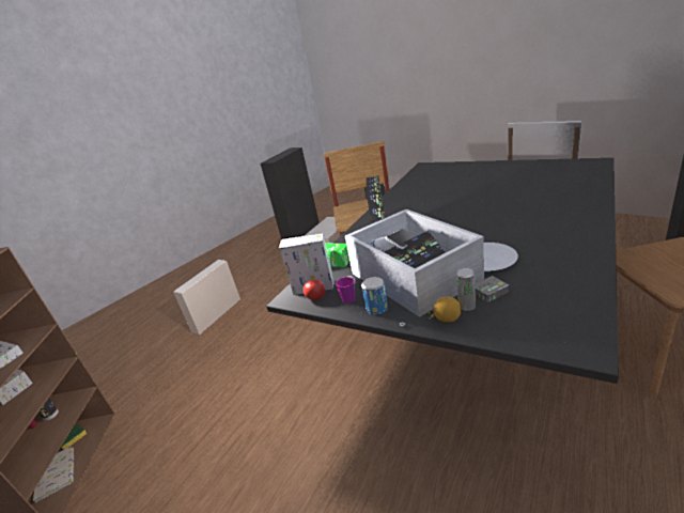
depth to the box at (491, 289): 4.4 ft
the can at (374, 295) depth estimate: 4.4 ft
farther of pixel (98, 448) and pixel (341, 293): Pixel (98, 448)
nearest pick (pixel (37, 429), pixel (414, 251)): Pixel (414, 251)
